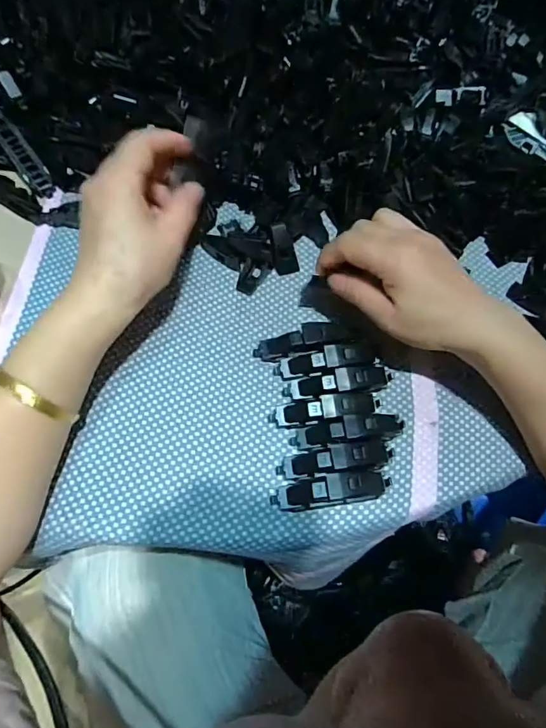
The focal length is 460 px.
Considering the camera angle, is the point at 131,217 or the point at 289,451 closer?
the point at 131,217

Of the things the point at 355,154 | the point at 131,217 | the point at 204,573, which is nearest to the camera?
the point at 131,217

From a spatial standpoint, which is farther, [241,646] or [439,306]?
[241,646]

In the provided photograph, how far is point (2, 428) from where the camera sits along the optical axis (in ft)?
0.94

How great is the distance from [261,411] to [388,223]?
162 mm

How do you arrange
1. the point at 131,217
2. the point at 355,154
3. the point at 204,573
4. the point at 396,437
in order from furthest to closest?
1. the point at 355,154
2. the point at 204,573
3. the point at 396,437
4. the point at 131,217

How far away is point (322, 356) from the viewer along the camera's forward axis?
13.52 inches

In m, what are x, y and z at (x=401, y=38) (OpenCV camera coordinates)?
(0.126, -0.312, 0.456)

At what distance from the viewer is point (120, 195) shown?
29.6 centimetres

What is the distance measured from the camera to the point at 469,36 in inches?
18.55

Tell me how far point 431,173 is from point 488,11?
0.705 ft

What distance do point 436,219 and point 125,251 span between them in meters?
0.27

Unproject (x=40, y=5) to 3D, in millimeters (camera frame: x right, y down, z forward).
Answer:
(-194, -304, 437)

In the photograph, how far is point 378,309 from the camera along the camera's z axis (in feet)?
1.02

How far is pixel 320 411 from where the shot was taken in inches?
12.73

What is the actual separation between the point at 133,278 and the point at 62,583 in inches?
10.14

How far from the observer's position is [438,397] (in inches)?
13.63

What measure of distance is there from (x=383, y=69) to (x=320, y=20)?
7.1 cm

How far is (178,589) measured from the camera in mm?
355

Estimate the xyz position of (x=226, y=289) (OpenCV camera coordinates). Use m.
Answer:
(-0.036, -0.059, 0.393)

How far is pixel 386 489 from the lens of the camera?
0.32 m

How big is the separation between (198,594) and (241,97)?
1.427 ft

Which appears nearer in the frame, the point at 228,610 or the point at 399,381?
the point at 399,381
